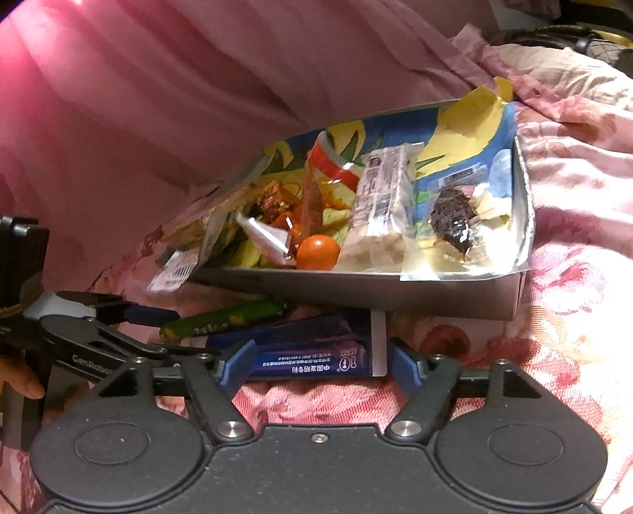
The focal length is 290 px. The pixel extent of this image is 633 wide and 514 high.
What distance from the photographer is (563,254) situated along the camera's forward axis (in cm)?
14.3

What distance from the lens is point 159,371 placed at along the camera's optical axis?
80 millimetres

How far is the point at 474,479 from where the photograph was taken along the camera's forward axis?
0.124ft

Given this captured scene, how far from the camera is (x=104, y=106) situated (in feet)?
1.22

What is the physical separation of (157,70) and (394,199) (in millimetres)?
519

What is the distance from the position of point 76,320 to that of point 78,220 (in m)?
0.55

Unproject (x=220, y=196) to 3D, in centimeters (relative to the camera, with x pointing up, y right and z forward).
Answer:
(10.4, -13.5, 38.0)

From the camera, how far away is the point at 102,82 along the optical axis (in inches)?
13.50

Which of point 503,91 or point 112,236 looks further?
point 112,236

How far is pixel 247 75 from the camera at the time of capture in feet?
1.45

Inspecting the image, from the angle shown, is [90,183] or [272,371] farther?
[90,183]

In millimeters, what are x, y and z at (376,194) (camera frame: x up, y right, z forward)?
(53, 38, 195)

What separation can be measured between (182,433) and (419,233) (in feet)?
0.49

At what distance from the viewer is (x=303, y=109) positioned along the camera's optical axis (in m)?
0.49

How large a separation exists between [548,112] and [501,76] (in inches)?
4.05

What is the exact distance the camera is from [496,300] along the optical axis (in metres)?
0.12

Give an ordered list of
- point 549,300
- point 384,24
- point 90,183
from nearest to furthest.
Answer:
point 549,300 < point 384,24 < point 90,183

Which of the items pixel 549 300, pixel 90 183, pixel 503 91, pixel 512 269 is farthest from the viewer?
pixel 90 183

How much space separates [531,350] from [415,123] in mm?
276

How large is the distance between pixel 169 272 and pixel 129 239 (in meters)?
0.36

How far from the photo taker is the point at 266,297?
22.0 centimetres

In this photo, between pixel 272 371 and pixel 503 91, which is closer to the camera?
pixel 272 371

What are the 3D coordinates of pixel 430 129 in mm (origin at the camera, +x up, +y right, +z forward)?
(160, 124, 287)
